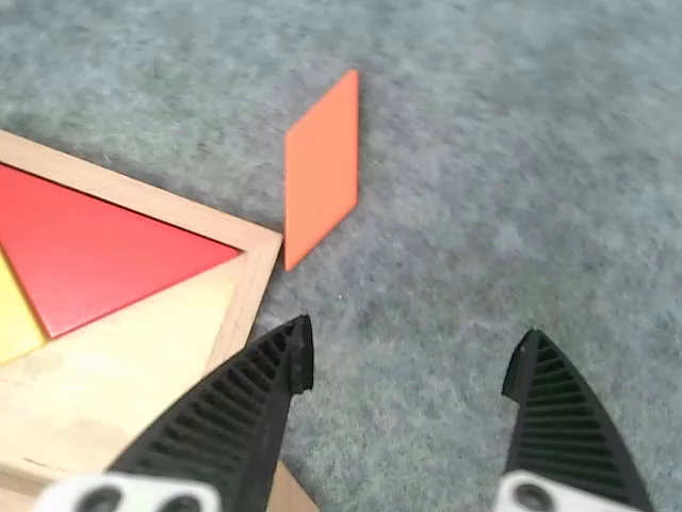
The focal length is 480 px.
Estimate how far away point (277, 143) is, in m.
0.181
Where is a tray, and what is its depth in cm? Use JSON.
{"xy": [247, 286], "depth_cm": 17.5}
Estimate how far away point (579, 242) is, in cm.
19.4
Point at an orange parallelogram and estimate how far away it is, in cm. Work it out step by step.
Location: (321, 172)
Opposite edges: (284, 169), (358, 170)
Size in the image = sqrt((358 - 284)^2 + (170 - 169)^2) = 74 px
Actual size ≈ 2.8 cm
Distance = focal length * actual size / size in the image = 480 * 2.8 / 74 = 18.2 cm
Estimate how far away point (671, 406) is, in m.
0.200
